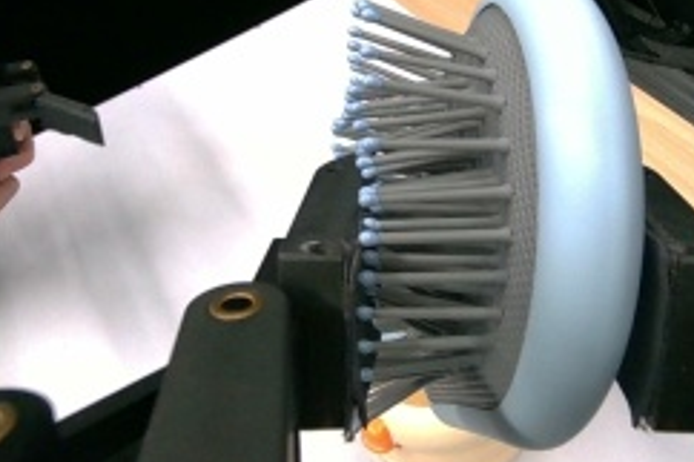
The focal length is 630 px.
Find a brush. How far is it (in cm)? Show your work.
Location: (488, 127)
Opposite edges: (361, 222), (644, 199)
Size in pixels = sqrt((644 - 361)**2 + (222 - 199)**2) = 284 px
Actual size ~ 3.6 cm
Distance from the camera = focal length * actual size / size in pixels = 630 * 3.6 / 284 = 8.0 cm
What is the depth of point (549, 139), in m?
0.075
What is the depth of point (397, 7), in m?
0.627
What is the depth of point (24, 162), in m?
0.402
